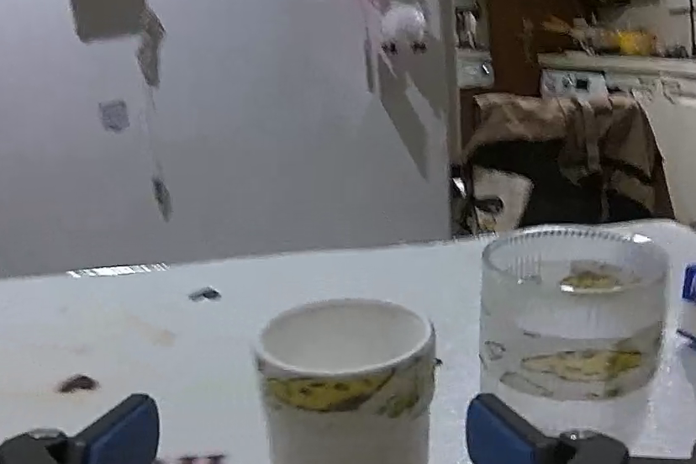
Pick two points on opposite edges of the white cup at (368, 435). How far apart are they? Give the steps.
Physical size ≈ 5.6 cm
Opposite edges: (268, 435), (428, 435)
Size in the image = 428 - 268 = 160 px
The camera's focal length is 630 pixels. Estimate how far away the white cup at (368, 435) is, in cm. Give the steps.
Depth = focal length × physical size / size in the image = 630 × 5.6 / 160 = 22.1 cm
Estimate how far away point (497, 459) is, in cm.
11.0
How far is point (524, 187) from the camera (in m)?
1.176
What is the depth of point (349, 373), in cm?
19.1
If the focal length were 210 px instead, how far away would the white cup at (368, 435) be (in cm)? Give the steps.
Depth = focal length × physical size / size in the image = 210 × 5.6 / 160 = 7.3 cm
